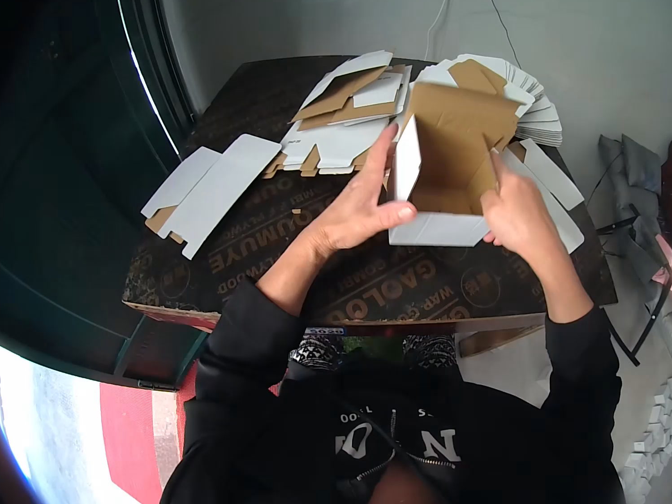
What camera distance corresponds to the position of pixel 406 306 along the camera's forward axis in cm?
35.2

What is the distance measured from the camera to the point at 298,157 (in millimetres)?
444

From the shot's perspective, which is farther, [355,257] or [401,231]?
[355,257]

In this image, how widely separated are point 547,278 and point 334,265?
27.2cm

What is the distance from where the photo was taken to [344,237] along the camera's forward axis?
276 mm

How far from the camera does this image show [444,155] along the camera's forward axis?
0.300 metres

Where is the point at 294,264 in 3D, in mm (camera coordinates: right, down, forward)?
(-45, 13, 293)

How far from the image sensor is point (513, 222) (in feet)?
0.717

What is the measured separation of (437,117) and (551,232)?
163 mm

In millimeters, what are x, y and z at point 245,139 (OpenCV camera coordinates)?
(-184, -216, 489)

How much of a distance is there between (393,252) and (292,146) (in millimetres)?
263

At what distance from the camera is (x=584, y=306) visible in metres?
0.194

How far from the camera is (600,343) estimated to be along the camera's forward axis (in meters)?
0.192

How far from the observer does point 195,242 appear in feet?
1.286

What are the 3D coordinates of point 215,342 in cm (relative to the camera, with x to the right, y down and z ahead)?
(-14.7, 10.3, 29.3)

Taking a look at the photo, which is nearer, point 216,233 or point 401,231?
point 401,231

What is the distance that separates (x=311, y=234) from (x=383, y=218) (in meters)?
0.086

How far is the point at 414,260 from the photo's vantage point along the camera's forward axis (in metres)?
0.380

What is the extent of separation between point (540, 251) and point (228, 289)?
388 millimetres

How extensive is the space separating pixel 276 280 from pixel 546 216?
0.290 meters
